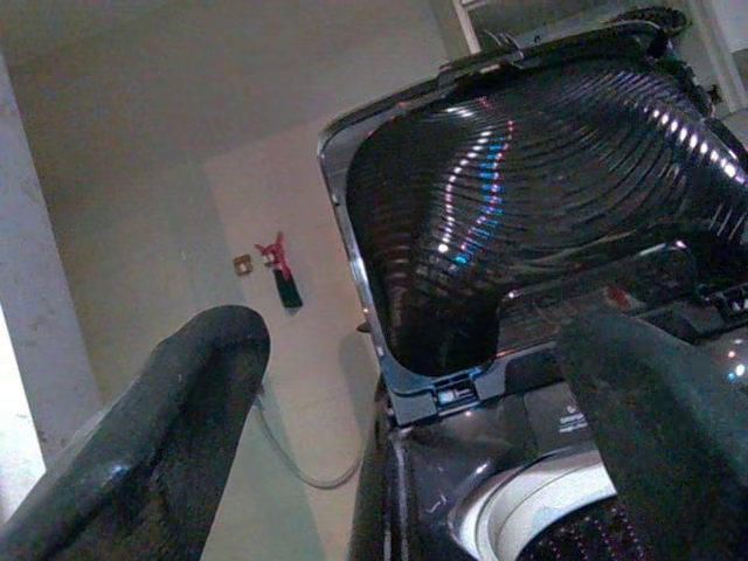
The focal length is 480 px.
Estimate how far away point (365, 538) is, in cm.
31.1
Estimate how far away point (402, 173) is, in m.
0.595
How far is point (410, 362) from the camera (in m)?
0.569
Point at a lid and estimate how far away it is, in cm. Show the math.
Position in the image: (562, 170)
Endpoints: (357, 286), (710, 115)
Size in pixels = √((710 - 357)² + (286 - 115)²) = 392 px
Real size ≈ 46.8 cm
Depth = focal length × real size / size in pixels = 480 × 46.8 / 392 = 57.3 cm
